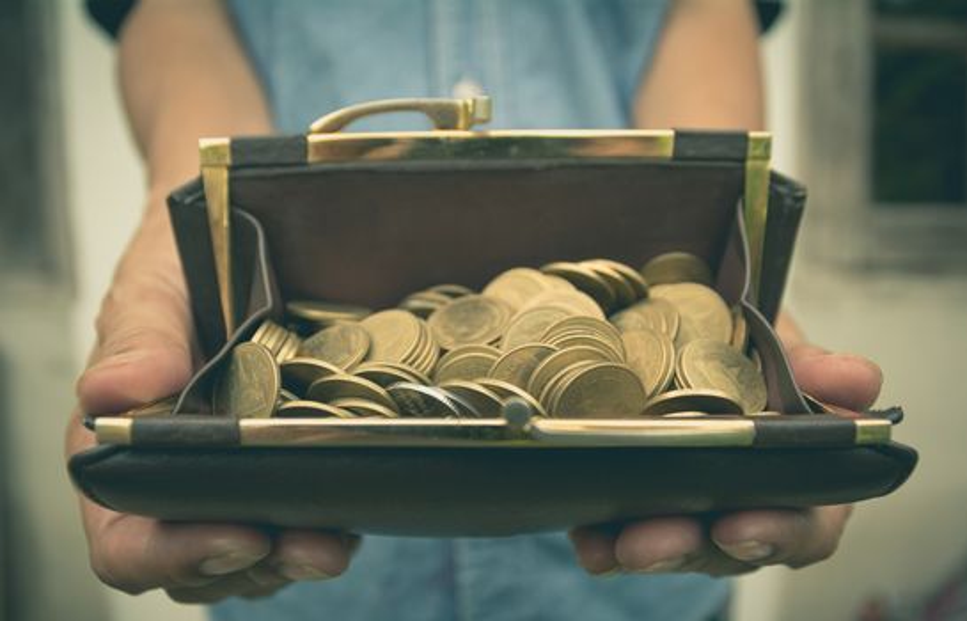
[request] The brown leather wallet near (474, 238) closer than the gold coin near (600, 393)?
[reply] no
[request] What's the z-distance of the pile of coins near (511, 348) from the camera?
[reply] 34.5 centimetres
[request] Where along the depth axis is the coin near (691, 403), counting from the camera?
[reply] 32.1 centimetres
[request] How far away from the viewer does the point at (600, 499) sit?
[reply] 30.9 centimetres
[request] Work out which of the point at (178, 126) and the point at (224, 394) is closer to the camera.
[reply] the point at (224, 394)
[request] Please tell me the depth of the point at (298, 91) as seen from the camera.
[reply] 45.7 centimetres
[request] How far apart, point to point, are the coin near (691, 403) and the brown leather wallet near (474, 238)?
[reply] 8.4 centimetres
